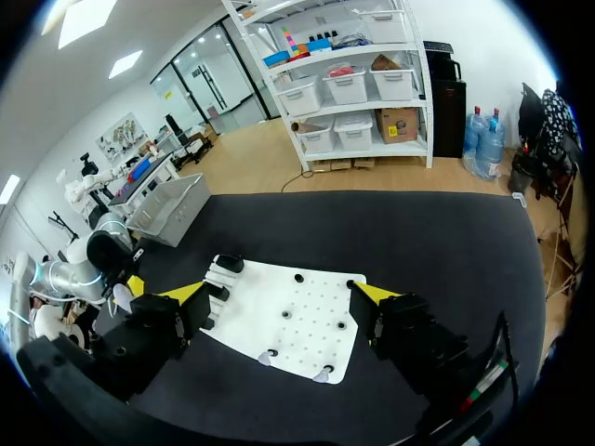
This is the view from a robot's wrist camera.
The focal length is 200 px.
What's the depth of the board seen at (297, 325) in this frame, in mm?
It's roughly 243mm from the lens.

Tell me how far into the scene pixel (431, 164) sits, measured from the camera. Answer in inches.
Estimated at 49.2in.

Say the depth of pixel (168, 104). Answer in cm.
Pixel (168, 104) sits about 365.8cm away.

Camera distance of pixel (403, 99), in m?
Approximately 0.972m.

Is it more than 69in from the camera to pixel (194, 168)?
yes

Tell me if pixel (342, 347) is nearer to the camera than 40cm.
yes

